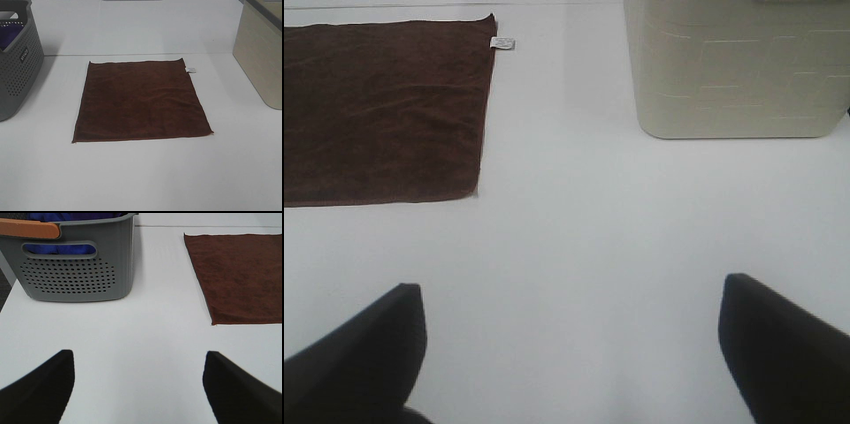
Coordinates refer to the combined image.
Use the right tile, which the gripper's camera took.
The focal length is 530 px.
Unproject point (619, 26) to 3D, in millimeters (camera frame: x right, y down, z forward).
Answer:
(56, -195, 553)

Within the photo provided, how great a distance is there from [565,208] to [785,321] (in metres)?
0.335

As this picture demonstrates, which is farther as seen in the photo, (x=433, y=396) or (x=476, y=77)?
(x=476, y=77)

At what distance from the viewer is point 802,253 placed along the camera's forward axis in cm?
39.7

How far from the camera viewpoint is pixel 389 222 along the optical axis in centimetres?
42.0

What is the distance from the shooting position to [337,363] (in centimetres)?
8.3

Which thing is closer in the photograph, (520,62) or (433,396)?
(433,396)

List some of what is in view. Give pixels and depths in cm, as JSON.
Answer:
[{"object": "towel", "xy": [382, 110], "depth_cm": 49.6}]

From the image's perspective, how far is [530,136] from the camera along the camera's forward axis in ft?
1.528

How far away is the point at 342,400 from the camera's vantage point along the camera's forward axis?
0.265ft

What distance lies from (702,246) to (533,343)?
0.480 feet

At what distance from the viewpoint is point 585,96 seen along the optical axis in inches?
19.42

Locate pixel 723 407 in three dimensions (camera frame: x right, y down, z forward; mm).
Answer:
(97, 119, 331)

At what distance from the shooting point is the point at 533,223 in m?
0.418

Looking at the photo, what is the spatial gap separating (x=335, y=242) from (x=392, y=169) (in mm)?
77

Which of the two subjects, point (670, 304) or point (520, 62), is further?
point (520, 62)

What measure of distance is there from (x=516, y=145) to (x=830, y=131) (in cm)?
26.5

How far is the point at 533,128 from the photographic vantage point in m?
0.471
